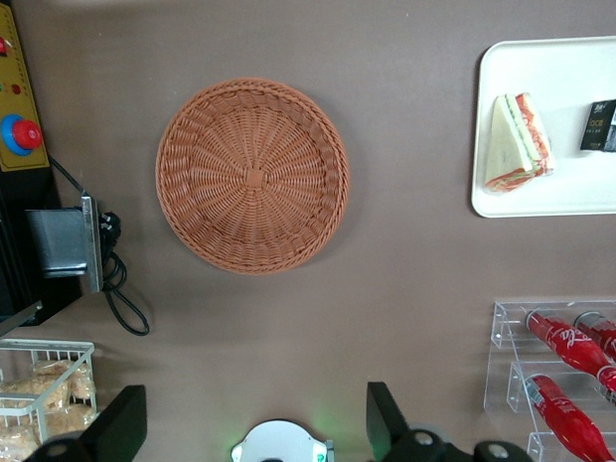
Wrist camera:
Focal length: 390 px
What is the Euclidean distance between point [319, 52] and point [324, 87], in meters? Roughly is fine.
0.05 meters.
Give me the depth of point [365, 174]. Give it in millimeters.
626 millimeters.
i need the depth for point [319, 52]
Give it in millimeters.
583 millimeters.
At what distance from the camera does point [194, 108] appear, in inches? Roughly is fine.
22 inches.
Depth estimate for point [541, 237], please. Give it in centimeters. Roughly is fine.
64 centimeters.
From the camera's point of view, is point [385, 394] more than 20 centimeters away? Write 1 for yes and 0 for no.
0
